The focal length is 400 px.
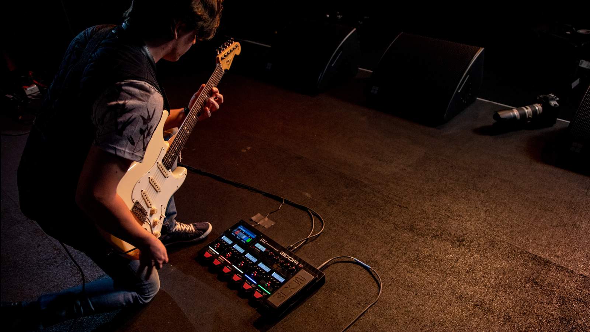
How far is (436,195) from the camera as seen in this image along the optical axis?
217cm

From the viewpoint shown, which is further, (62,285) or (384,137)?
(384,137)

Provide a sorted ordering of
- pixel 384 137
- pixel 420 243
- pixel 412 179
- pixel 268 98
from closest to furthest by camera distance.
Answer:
pixel 420 243, pixel 412 179, pixel 384 137, pixel 268 98

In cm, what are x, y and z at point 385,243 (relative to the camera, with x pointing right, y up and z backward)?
(42, -36, -188)

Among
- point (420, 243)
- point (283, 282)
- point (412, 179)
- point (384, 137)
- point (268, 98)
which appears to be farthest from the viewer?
point (268, 98)

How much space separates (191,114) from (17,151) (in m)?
1.73

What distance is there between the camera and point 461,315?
1.55 metres

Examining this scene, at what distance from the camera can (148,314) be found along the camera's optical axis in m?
1.57

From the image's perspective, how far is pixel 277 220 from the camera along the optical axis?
200cm

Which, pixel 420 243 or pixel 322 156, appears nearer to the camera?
pixel 420 243

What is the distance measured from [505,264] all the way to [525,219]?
14.4 inches

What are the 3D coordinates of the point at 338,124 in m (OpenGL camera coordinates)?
(0.31, 0.29, -2.86)

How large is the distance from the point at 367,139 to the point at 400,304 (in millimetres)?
1303

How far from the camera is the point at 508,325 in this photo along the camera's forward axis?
1510 mm

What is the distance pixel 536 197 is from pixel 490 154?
450 mm

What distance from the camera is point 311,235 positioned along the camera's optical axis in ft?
6.26

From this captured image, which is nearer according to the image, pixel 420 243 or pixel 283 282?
pixel 283 282

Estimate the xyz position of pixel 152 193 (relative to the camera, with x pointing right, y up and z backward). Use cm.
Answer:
(-50, -10, -143)

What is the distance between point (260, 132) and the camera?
2760 millimetres

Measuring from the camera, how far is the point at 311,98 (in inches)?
127

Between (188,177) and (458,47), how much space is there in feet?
6.78

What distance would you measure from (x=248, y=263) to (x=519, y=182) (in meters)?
1.59

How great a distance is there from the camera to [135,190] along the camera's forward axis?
1335 millimetres
